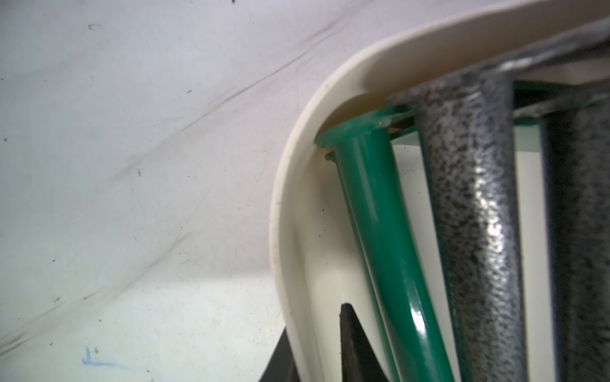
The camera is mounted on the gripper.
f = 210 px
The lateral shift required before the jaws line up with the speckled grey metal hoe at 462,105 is 4 centimeters to the right.
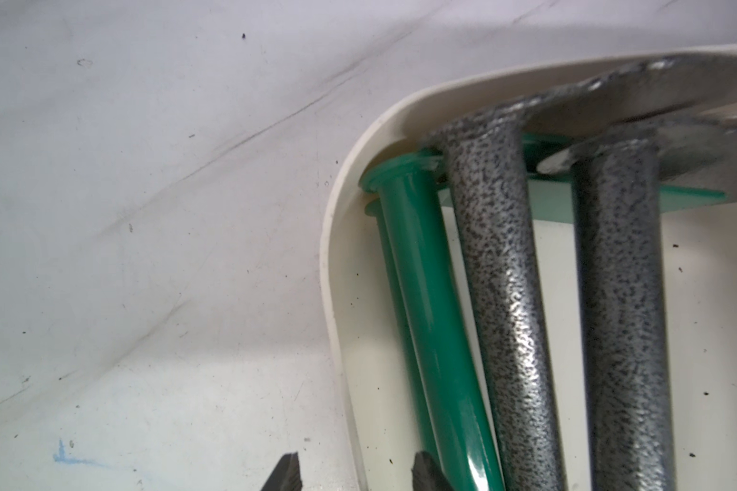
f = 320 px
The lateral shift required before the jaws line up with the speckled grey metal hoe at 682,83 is 8 centimeters to the right.
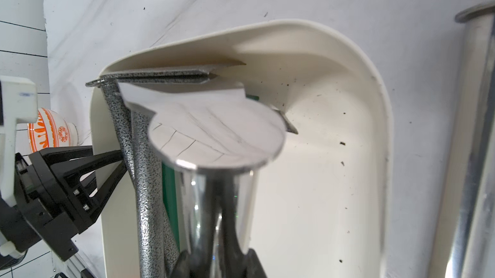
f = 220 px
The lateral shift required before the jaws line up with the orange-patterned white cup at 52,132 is 30 centimeters to the left.
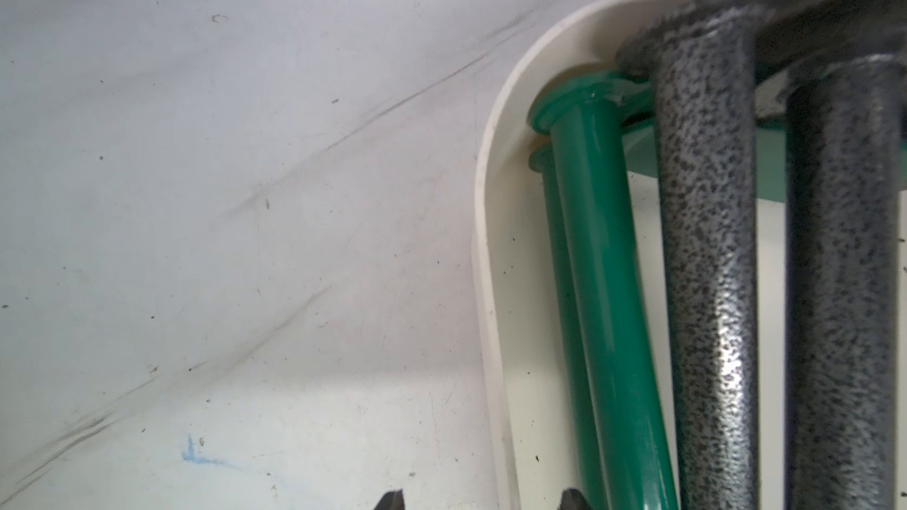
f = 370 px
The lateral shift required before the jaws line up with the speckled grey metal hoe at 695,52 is 5 centimeters to the right.
